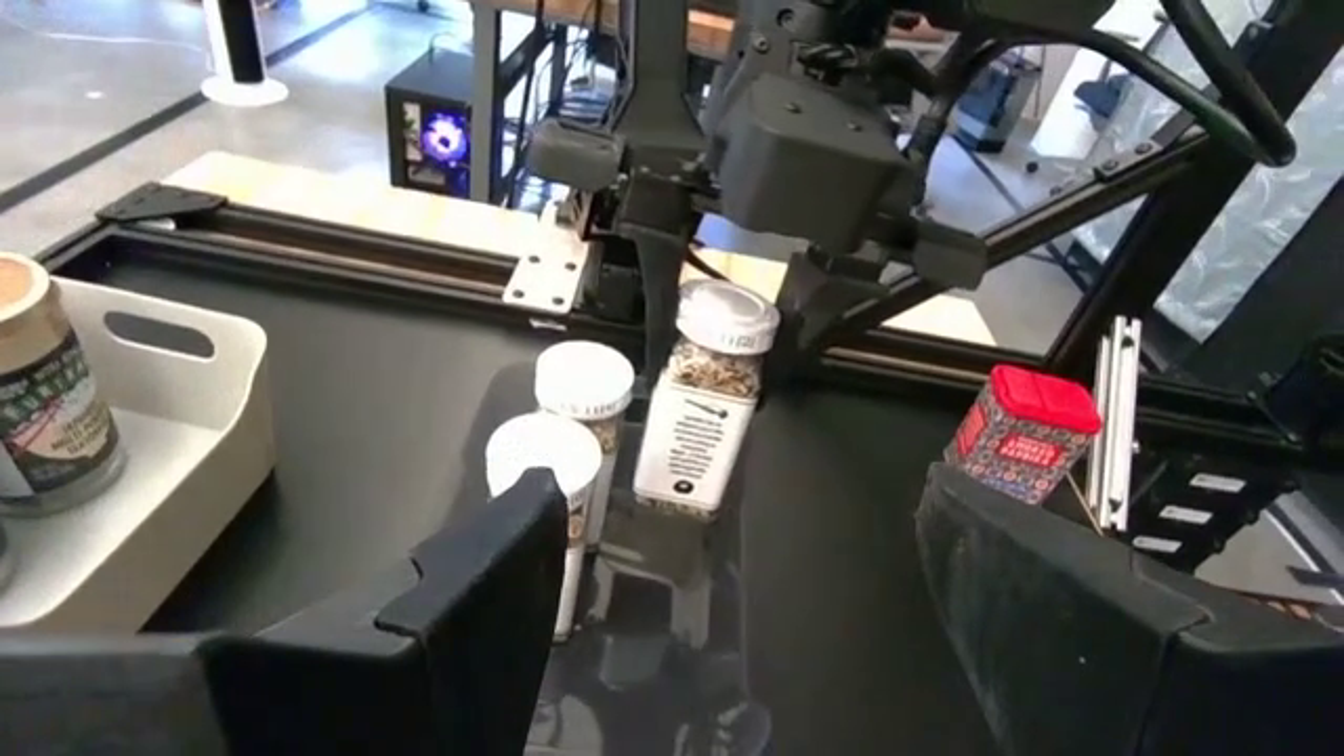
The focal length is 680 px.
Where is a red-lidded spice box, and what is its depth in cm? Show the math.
Location: (1030, 429)
Edges: (978, 403), (1074, 459)
Span in pixels = √((1074 - 978)² + (459 - 403)²) = 111 px
Physical span ≈ 7.0 cm
Distance from the camera = focal length · physical span / span in pixels = 680 · 7.0 / 111 = 42.9 cm
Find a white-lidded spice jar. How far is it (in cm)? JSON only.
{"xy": [702, 406], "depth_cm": 29.4}
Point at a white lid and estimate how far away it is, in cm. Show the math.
Location: (725, 313)
Edges: (679, 305), (775, 329)
Span in pixels = √((775 - 679)² + (329 - 305)²) = 99 px
Physical span ≈ 4.1 cm
Distance from the camera = focal length · physical span / span in pixels = 680 · 4.1 / 99 = 28.2 cm
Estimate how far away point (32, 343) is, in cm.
27.8
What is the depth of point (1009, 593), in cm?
8.1
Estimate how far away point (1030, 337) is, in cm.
240.4
